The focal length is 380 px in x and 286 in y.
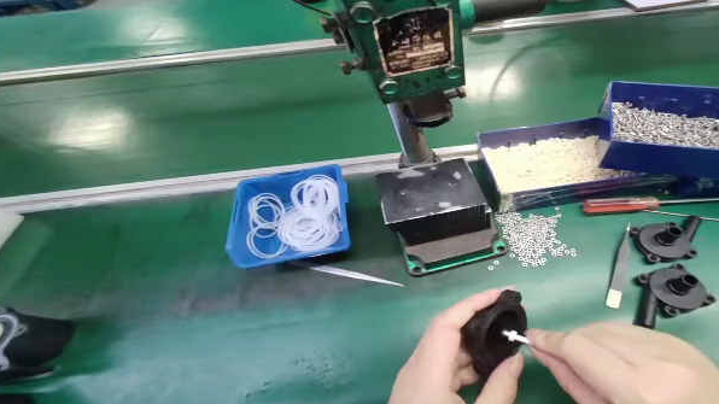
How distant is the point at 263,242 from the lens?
1.610ft

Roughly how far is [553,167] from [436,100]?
0.941 ft

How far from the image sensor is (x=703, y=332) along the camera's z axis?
304mm

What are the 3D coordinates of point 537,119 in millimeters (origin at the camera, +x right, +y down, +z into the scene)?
(446, -274, 861)

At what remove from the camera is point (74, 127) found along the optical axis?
101.1 cm

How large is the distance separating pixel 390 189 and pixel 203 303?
0.267m

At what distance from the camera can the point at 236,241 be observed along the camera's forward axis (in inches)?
17.92

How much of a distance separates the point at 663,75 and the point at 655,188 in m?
0.623

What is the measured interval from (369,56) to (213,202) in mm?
441

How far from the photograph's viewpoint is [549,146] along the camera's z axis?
0.444 metres

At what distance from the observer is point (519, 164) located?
1.493 ft

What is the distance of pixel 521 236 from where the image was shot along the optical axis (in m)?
0.409

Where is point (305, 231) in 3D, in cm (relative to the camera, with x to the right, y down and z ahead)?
(-5.6, 4.2, 47.8)

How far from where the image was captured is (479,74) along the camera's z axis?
78.5cm

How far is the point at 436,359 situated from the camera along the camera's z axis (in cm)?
23.4

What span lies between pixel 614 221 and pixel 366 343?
312 mm

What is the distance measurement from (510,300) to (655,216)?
27.1 centimetres

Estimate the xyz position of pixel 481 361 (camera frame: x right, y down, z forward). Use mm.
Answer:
(80, 134, 250)
